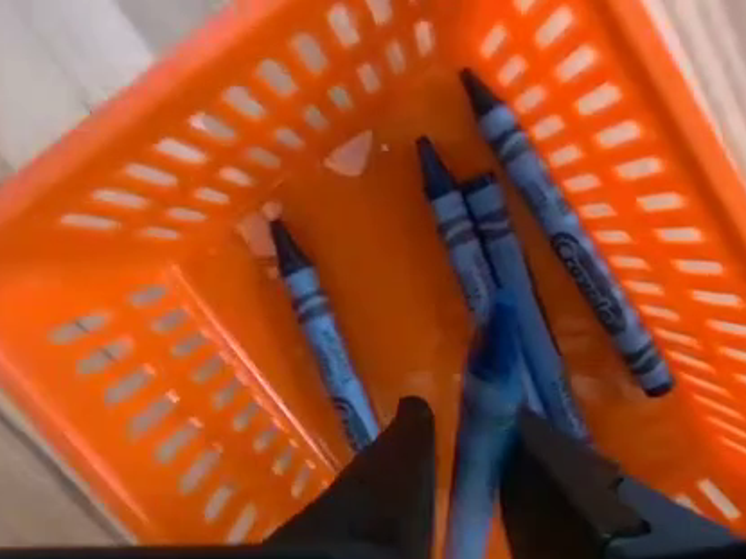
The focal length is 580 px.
For the TCP to aim directly at the orange basket near 67,270, the required in-plane correction is 8 cm to the left and 3 cm up.
Seen from the camera, the orange basket near 67,270 lies at a depth of 11 cm.
